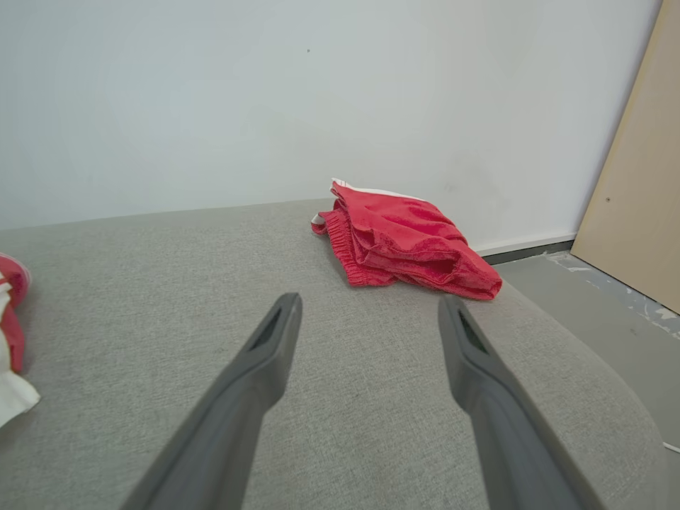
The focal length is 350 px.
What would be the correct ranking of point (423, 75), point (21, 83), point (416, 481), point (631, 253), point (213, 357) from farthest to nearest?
point (631, 253), point (423, 75), point (21, 83), point (213, 357), point (416, 481)

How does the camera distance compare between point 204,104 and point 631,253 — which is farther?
point 631,253

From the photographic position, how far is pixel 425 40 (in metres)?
0.682

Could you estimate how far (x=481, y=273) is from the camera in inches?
12.28

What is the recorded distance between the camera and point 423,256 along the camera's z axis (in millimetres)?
313

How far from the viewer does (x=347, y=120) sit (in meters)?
0.705

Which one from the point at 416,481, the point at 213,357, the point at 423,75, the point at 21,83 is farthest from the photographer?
the point at 423,75

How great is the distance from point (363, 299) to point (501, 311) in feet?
0.428

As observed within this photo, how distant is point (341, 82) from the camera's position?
66.6cm

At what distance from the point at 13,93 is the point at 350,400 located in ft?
2.106

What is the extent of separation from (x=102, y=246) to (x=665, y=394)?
104.5 centimetres

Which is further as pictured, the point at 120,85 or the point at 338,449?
the point at 120,85

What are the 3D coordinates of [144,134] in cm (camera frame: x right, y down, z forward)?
(-31.8, -19.7, 60.0)

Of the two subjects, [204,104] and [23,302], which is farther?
[204,104]

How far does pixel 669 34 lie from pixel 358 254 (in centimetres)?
120.9

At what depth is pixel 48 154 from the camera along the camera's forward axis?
56.9 cm

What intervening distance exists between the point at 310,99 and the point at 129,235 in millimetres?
412

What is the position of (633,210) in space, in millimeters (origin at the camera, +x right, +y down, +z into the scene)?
(941, -142, 1028)

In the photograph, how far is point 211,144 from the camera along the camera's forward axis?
64.0 centimetres

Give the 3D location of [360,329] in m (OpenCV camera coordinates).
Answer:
(0.016, 0.060, 0.279)

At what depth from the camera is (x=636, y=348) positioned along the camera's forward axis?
80.8 cm

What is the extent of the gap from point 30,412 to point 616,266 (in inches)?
56.58

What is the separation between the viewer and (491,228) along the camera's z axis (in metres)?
1.029
